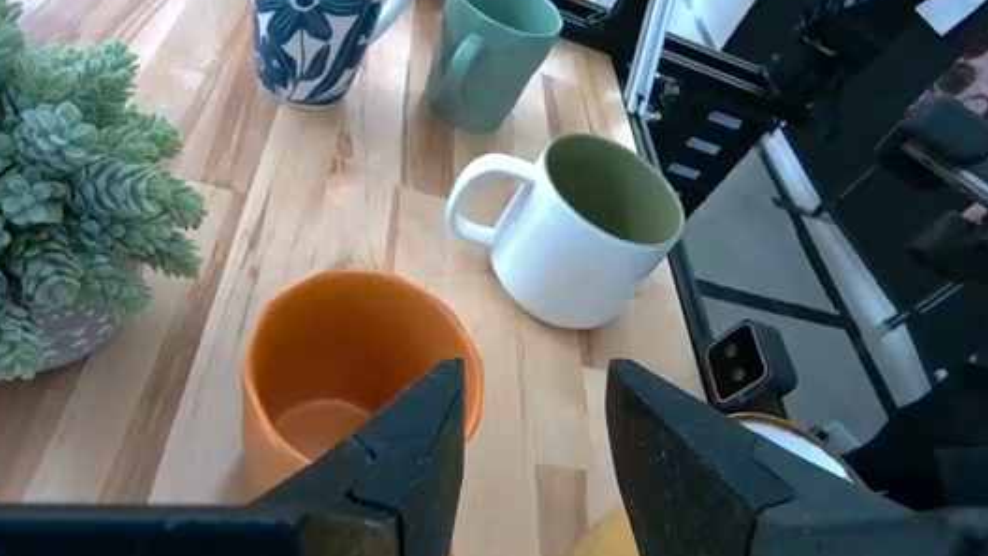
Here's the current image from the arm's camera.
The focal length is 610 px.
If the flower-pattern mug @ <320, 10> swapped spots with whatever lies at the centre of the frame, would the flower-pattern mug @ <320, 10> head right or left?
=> right
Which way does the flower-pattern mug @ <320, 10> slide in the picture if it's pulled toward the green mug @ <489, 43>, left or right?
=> right
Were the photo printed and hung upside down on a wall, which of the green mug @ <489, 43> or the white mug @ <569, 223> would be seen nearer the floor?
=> the green mug
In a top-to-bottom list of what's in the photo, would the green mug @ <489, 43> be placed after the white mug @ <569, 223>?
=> no
